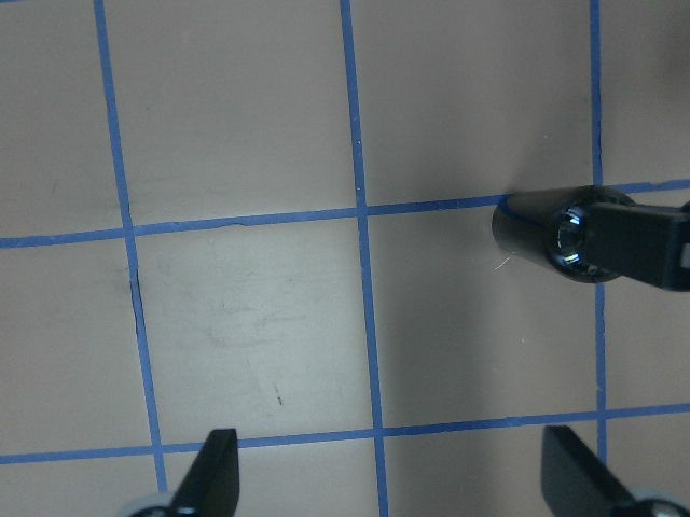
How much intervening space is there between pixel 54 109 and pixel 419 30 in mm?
374

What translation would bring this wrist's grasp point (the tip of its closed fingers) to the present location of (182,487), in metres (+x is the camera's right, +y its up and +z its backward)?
(-0.050, 0.006, 0.047)

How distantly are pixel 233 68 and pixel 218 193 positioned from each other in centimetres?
12.5

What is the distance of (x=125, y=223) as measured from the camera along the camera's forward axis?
51.4cm

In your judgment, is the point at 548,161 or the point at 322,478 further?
the point at 322,478

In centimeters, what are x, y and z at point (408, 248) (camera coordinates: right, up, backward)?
(6.0, 1.0, -51.7)

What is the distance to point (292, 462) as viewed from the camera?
545 mm

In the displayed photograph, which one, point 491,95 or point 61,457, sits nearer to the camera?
point 491,95

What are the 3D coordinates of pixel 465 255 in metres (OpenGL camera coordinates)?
(0.120, 0.002, -0.517)

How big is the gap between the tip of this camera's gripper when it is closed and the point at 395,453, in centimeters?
41.6

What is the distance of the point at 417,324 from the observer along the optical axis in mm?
526

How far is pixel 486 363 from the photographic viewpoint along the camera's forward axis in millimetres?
531

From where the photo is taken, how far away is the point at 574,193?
0.367m

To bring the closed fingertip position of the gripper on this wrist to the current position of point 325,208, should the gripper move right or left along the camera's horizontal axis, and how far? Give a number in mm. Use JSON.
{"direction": "left", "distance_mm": 37}

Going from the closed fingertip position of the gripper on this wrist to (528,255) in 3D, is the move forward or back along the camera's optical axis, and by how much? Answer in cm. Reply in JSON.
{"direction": "forward", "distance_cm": 26.1}

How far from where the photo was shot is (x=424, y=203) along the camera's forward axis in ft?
1.677

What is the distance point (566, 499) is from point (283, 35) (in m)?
0.475

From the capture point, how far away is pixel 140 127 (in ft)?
1.648

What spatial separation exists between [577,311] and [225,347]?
1.222 feet

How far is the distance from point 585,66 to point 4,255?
2.047 feet

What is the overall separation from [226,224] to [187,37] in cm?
18.8

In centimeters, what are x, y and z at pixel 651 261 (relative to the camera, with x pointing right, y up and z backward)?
(16.7, -0.2, -27.6)

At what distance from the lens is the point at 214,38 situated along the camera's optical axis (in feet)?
1.613

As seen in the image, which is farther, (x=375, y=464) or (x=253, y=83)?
(x=375, y=464)

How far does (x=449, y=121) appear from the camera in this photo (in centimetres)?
50.1
